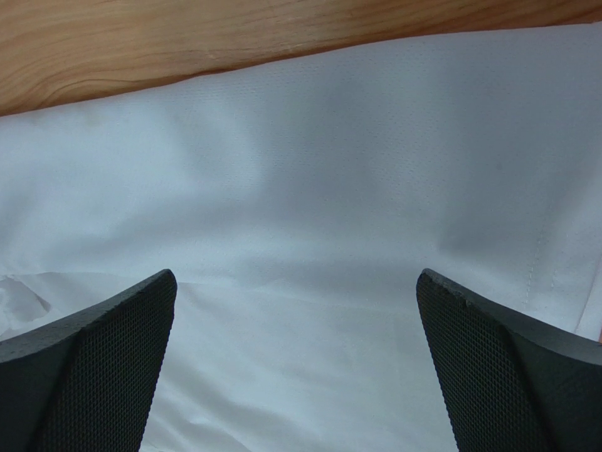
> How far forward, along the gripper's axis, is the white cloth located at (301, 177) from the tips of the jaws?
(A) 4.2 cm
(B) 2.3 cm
A
